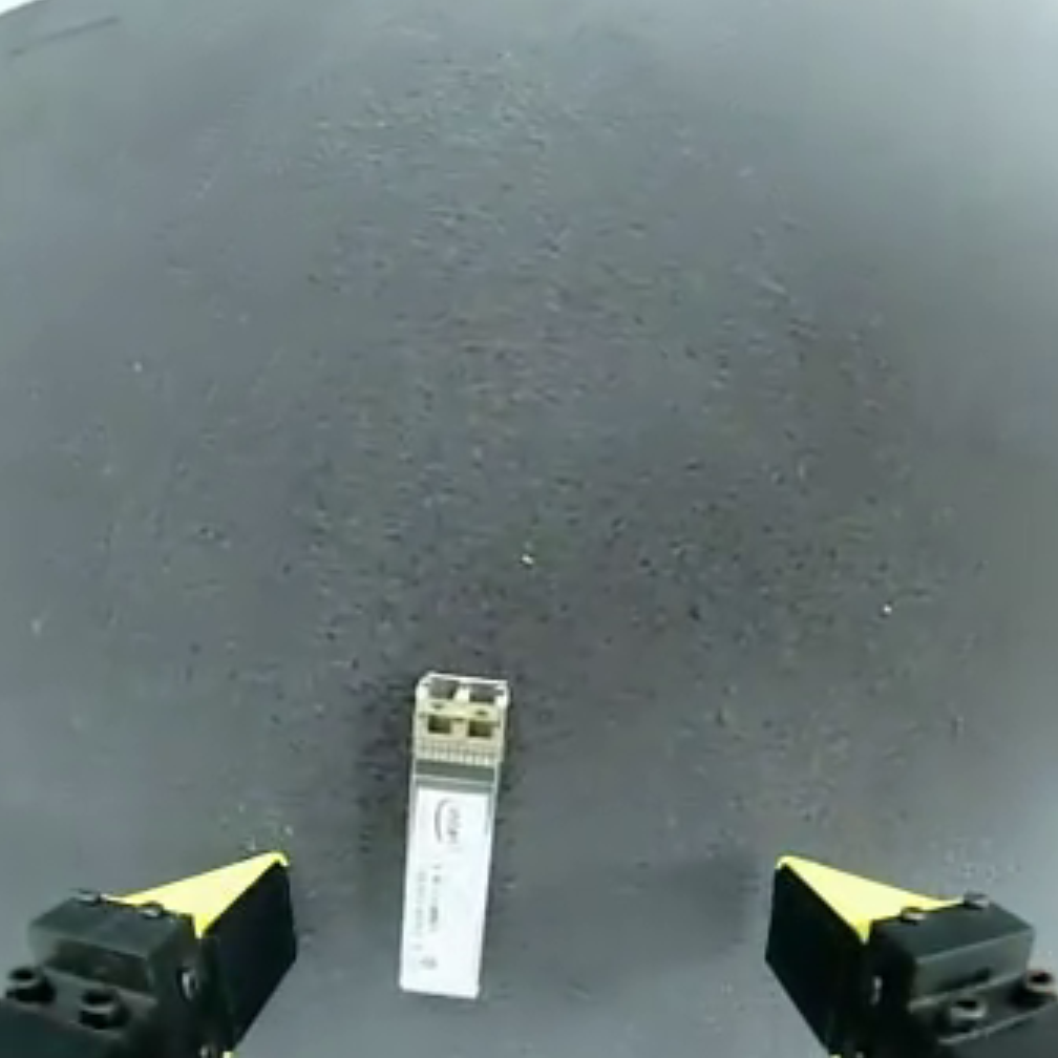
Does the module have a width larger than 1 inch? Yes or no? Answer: No
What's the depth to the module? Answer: 4.0 inches
